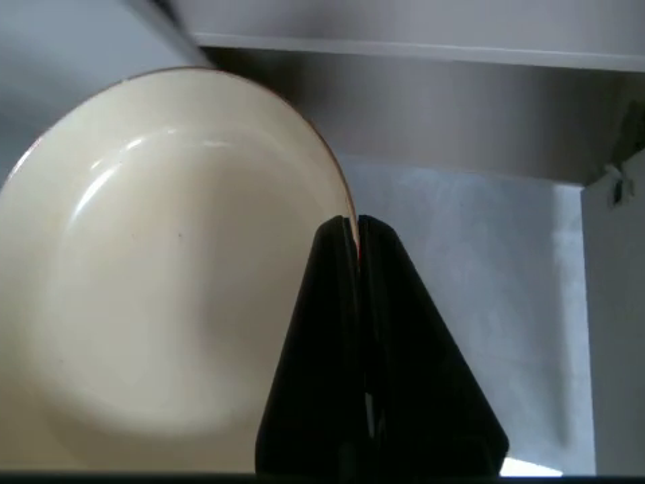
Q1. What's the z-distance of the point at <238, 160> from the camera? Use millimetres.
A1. 158 mm

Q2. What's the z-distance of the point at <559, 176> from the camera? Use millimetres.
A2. 518 mm

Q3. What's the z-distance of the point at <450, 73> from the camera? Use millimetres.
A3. 553 mm

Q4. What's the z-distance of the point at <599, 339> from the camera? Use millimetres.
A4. 449 mm

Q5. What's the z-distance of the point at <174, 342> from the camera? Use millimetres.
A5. 156 mm

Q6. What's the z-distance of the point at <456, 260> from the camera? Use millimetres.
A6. 665 mm

